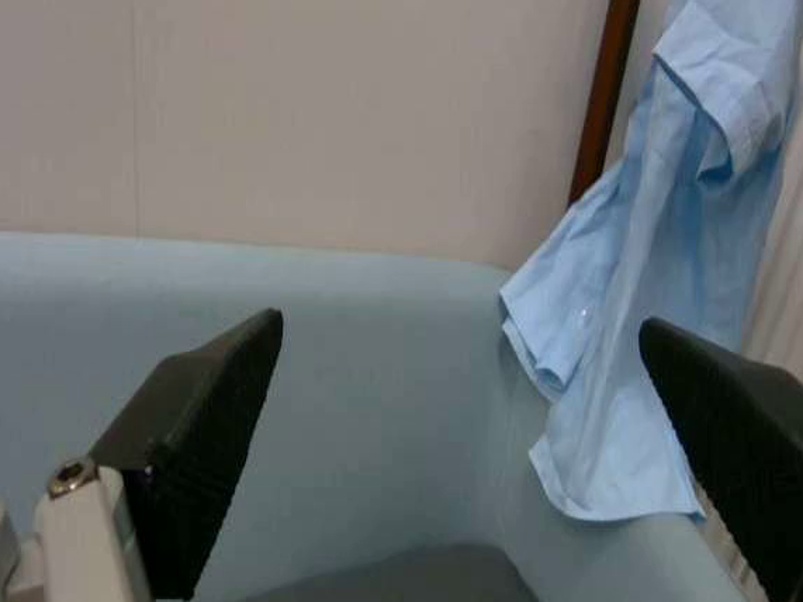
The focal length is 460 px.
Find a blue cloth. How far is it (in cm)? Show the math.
Location: (661, 241)
Edge pixels: (561, 222), (755, 270)
Size in the image = √((755 - 561)² + (270 - 222)²) = 200 px
Physical size ≈ 28.2 cm
Distance from the camera = focal length · physical size / size in the image = 460 · 28.2 / 200 = 64.9 cm
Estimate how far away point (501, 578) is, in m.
0.760
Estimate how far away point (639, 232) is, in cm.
60.3
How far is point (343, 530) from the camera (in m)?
0.720
